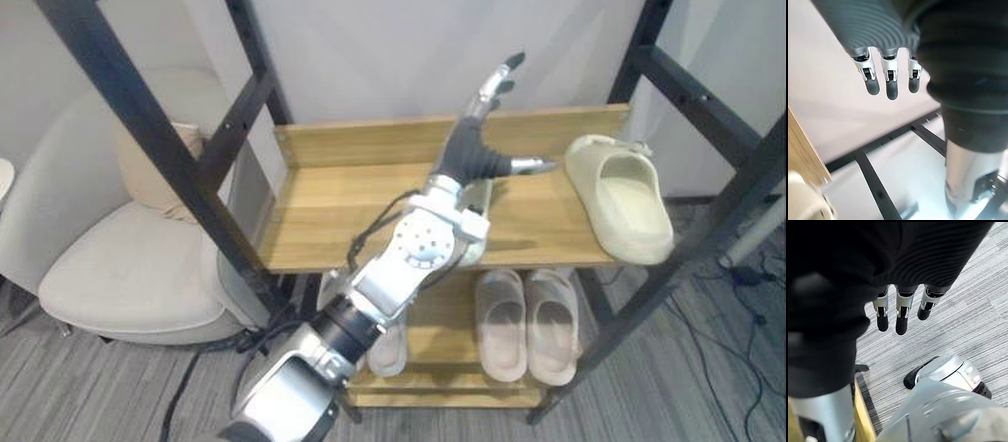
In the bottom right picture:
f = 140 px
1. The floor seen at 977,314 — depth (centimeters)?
~51.5 centimeters.
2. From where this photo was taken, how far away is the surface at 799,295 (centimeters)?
~3.8 centimeters.
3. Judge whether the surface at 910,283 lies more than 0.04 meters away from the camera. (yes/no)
Yes.
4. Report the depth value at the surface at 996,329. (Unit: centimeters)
~48.9 centimeters.
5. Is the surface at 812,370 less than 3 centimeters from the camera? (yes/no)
No.
